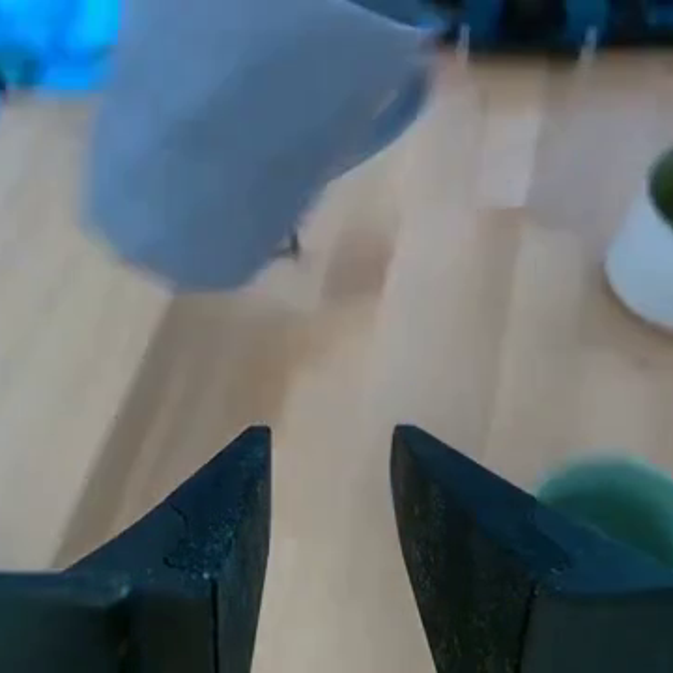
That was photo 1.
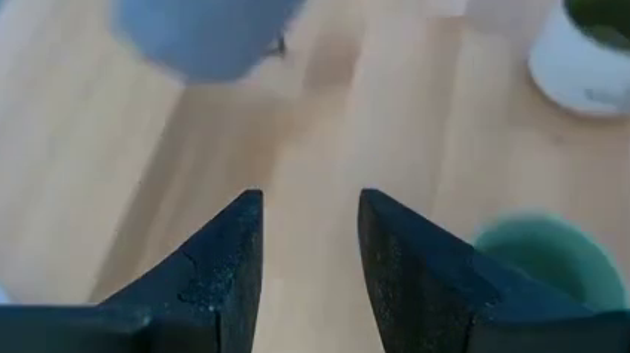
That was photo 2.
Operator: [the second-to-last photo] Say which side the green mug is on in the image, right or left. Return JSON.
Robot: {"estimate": "right"}
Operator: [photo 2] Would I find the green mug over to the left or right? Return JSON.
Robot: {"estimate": "right"}
